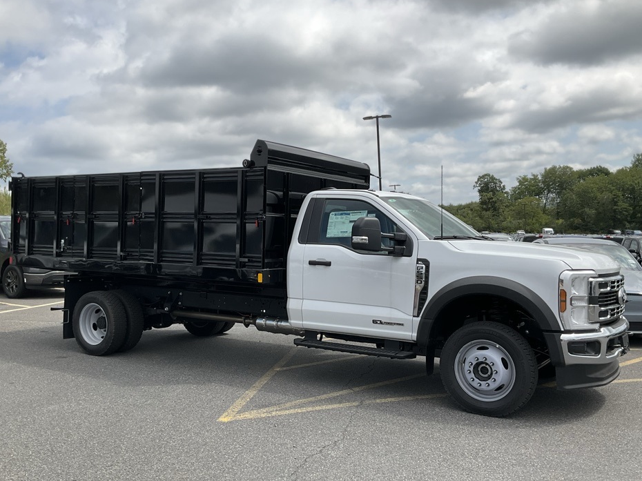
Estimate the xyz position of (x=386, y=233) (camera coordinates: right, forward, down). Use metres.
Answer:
(0.65, 6.21, -0.07)

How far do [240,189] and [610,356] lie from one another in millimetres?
3984

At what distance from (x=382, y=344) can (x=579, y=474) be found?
2.47m

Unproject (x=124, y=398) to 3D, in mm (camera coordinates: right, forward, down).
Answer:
(-1915, 6061, 1542)

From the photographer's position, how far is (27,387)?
21.1ft

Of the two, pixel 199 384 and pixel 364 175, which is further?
pixel 364 175

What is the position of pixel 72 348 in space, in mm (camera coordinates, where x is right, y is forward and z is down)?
(-3476, 8689, 1504)

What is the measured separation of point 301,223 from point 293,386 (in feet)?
5.71

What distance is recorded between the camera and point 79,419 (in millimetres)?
5342

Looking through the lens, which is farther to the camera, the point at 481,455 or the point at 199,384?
the point at 199,384

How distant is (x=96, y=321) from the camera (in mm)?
8358

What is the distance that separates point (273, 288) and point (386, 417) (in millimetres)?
2107

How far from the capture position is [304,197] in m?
7.15

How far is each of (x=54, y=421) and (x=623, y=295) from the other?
17.4 feet

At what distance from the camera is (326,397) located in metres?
6.20

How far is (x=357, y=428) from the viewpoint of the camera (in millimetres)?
5207

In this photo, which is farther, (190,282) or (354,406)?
(190,282)

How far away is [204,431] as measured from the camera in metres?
5.05

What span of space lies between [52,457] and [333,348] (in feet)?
9.26

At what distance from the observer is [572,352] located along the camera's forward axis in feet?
17.4

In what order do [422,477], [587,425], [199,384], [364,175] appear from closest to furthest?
[422,477], [587,425], [199,384], [364,175]

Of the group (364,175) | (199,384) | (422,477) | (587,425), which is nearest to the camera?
(422,477)

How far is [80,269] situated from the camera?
325 inches
